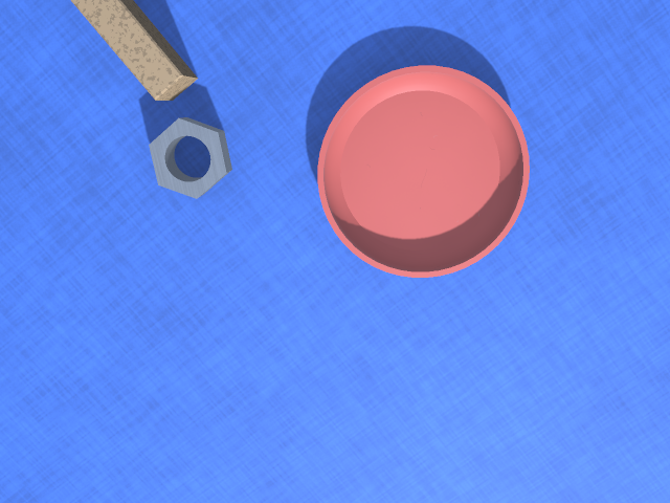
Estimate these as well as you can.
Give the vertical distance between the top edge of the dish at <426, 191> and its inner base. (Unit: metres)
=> Approx. 0.012 metres
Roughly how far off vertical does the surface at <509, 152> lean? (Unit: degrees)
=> Approx. 42°
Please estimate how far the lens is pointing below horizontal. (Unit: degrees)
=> Approx. 77°
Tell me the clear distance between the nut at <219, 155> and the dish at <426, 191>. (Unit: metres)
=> Approx. 0.041 metres
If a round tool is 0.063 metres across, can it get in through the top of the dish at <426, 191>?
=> Yes
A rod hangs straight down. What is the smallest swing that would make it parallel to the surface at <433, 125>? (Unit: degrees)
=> Approx. 90°
